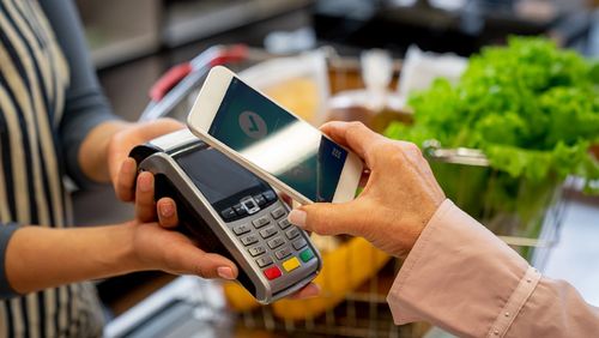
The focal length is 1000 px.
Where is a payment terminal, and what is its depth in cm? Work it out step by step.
Pixel: (231, 213)
Opposite edges: (150, 142), (306, 283)
Apparent size = sqrt((306 - 150)^2 + (283 - 142)^2) = 210 px
Real size: about 15.8 cm
Depth = focal length * real size / apparent size = 1000 * 15.8 / 210 = 75.2 cm
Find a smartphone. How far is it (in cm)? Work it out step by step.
Pixel: (272, 142)
Opposite edges: (199, 95), (355, 193)
Apparent size = sqrt((355 - 199)^2 + (193 - 95)^2) = 184 px
Real size: about 13.6 cm
Depth = focal length * real size / apparent size = 1000 * 13.6 / 184 = 73.9 cm
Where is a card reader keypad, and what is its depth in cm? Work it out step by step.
Pixel: (273, 239)
Opposite edges: (236, 205), (294, 270)
Apparent size = sqrt((294 - 236)^2 + (270 - 205)^2) = 87 px
Real size: about 6.5 cm
Depth = focal length * real size / apparent size = 1000 * 6.5 / 87 = 74.7 cm
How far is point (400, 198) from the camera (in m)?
0.726
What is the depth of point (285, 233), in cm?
76.3
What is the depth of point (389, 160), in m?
0.735
